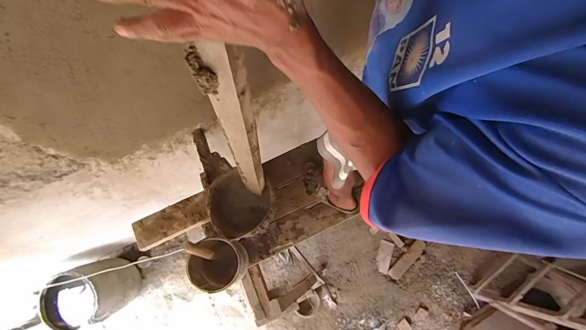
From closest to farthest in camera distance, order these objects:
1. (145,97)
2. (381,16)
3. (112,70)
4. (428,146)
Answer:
(428,146)
(381,16)
(112,70)
(145,97)

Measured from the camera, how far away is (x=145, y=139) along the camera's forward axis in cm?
131.0

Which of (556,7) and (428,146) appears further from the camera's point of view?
(428,146)

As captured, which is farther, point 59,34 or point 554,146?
point 59,34

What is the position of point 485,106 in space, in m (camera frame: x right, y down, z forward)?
(0.123, -0.037, 0.202)

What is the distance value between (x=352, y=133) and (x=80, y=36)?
736 millimetres

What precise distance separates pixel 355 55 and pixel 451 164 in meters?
1.414

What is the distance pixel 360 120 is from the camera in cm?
32.0

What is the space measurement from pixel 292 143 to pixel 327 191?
47.35 inches

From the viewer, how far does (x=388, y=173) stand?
0.324m

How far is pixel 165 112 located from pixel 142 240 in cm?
51.1

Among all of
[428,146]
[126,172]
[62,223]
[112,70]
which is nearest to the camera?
[428,146]

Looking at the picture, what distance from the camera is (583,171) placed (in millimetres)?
149

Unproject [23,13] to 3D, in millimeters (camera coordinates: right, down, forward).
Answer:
(-524, -295, 629)

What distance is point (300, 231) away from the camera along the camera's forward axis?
1.274 meters

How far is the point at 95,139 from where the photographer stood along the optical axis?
115.0 cm

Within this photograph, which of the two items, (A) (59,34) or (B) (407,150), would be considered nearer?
(B) (407,150)

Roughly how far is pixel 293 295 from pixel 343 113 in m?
1.357

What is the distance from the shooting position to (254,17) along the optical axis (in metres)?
0.262

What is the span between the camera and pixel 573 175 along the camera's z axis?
6.04 inches

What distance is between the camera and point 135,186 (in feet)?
5.752

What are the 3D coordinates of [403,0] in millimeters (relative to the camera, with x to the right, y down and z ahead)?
(127, -188, 364)

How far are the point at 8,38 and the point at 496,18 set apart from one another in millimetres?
860
